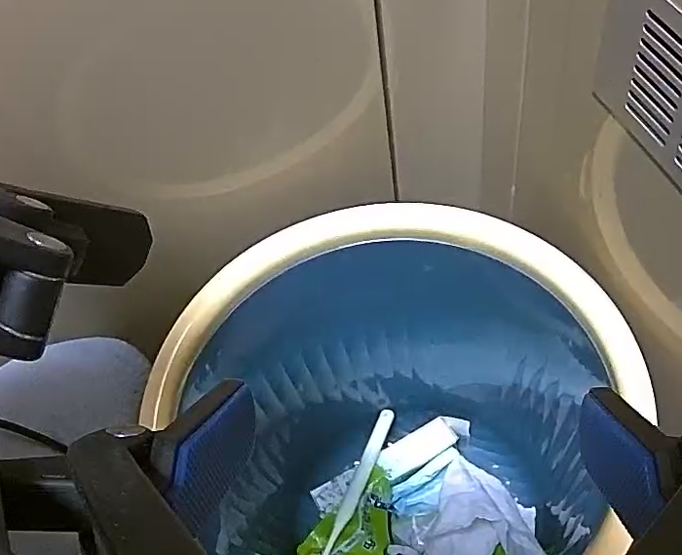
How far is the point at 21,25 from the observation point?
0.30 m

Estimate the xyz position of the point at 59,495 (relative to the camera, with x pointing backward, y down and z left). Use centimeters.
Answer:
(-8.3, 2.7, 3.5)

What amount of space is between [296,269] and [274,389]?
0.13m

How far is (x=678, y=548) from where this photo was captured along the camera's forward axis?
0.214 ft

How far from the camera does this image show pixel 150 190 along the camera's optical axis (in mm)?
425

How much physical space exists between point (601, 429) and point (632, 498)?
0.051 feet

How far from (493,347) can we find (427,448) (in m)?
0.15

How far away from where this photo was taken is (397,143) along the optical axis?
1.570 feet

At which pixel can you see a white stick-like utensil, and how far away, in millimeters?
[346, 500], 590 millimeters

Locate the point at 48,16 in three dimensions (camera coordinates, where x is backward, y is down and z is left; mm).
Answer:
(-307, -118, 139)

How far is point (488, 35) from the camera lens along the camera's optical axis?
0.42 meters

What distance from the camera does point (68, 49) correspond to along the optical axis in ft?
1.07

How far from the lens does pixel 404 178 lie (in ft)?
1.68

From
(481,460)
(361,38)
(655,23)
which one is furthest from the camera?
(481,460)

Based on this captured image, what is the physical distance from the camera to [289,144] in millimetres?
442

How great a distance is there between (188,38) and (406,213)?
0.18 meters

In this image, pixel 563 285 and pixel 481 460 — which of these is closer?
pixel 563 285

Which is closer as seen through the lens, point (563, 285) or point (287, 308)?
point (563, 285)
